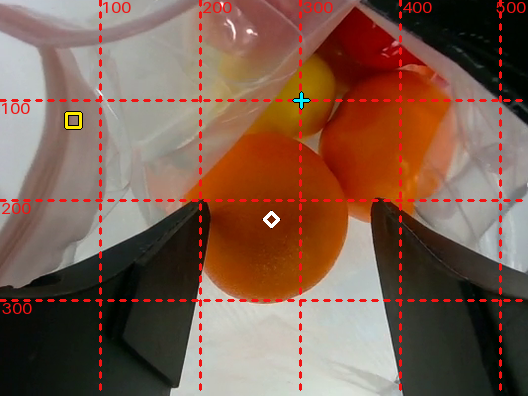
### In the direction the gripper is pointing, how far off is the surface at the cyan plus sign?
Roughly 2.5 inches.

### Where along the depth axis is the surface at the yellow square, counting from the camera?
Roughly 9.4 inches.

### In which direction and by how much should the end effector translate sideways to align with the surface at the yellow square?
Left 5.3 inches.

